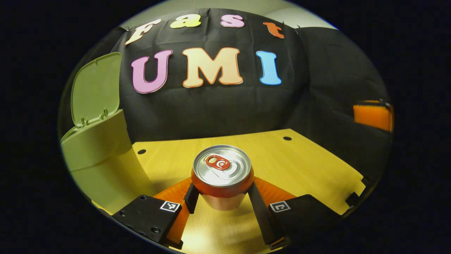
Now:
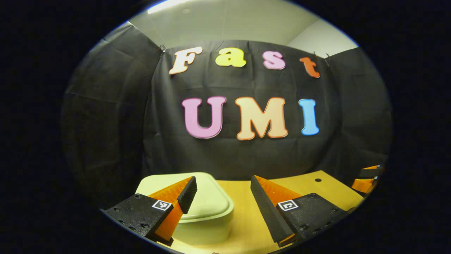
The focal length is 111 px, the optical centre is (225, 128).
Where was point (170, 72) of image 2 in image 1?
[126, 43]
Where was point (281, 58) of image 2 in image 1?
[241, 19]
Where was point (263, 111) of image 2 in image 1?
[212, 59]
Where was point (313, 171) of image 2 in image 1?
[280, 128]
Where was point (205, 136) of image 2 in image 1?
[151, 90]
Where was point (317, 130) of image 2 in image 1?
[279, 81]
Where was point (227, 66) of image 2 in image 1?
[180, 27]
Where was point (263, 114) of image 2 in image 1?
[213, 61]
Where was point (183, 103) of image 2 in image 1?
[132, 64]
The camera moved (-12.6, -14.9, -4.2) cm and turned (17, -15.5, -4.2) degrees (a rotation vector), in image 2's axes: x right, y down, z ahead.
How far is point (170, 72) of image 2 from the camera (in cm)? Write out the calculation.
Match in image 1: (126, 43)
Lens distortion: too large to triangulate
Depth ≈ 71.9 cm
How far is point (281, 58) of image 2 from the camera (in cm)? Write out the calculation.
Match in image 1: (241, 19)
Lens distortion: too large to triangulate
Depth ≈ 64.4 cm
